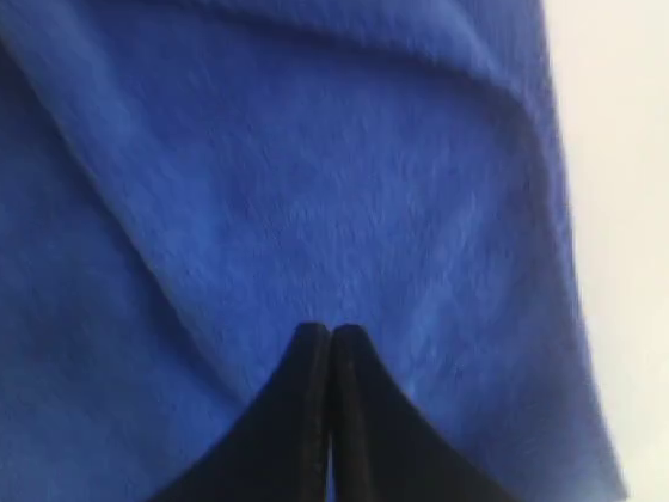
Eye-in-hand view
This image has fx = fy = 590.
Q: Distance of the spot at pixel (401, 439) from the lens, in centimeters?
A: 7.9
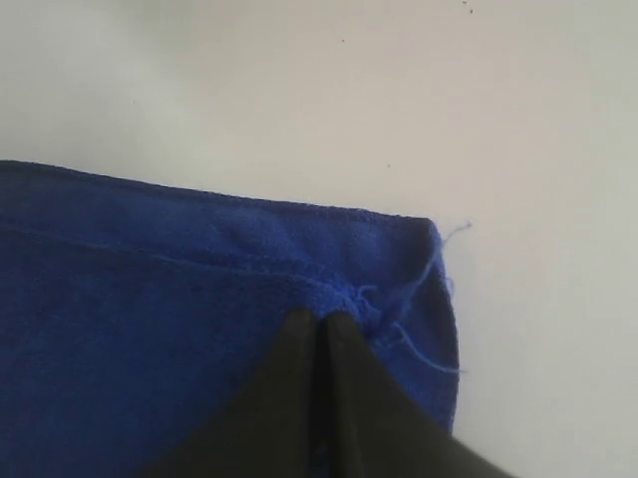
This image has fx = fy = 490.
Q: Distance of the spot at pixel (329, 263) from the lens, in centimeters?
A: 19.4
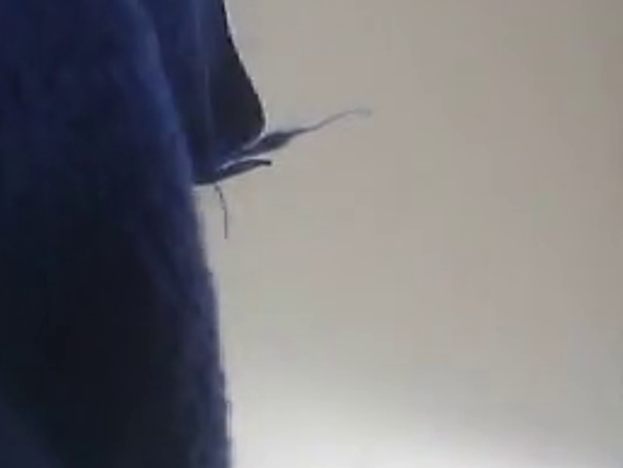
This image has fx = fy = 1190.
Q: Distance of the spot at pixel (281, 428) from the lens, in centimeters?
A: 38.5
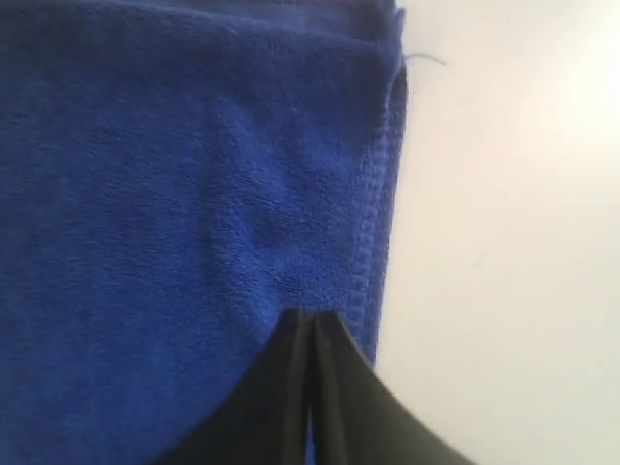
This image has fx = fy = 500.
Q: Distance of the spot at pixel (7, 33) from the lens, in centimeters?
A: 19.1
